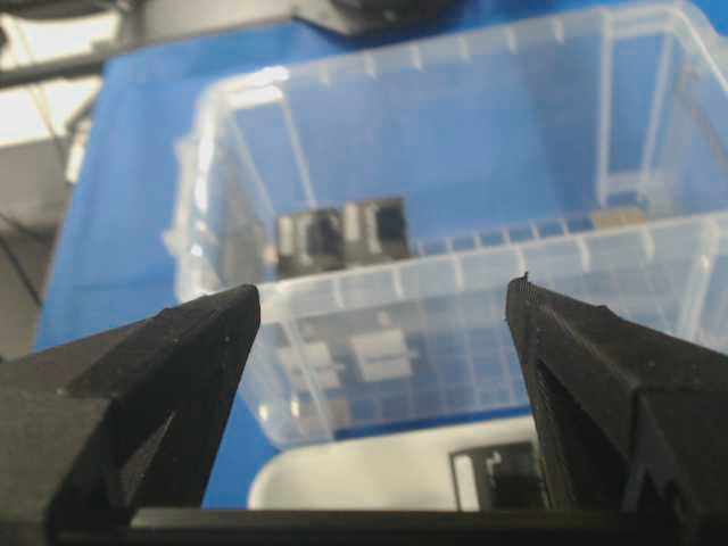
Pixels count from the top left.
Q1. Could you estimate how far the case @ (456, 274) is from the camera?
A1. 36.0 centimetres

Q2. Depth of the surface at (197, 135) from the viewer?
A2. 46.8 centimetres

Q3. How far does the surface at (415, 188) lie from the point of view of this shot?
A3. 57.5 centimetres

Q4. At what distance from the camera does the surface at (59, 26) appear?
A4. 97.8 centimetres

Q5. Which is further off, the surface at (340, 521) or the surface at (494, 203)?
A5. the surface at (494, 203)

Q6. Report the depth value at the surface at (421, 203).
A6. 58.5 centimetres

